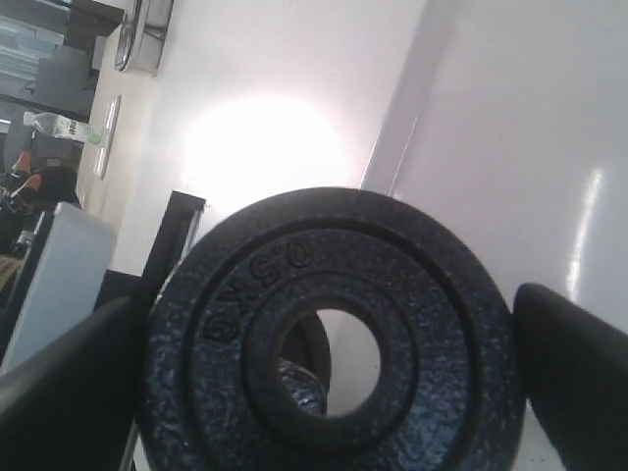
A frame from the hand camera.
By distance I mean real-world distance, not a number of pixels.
est. distance point (497, 224) to point (332, 169): 14 cm
sensor-to-point (345, 287) distance: 9 cm
more distant: point (395, 182) or point (406, 293): Point (395, 182)
measured depth of point (128, 168): 92 cm
point (166, 340) z-depth: 9 cm
d(point (395, 182), point (128, 168)): 77 cm
point (332, 169) farther than point (497, 224) by: 12 cm
dist point (166, 340) to point (345, 287): 4 cm
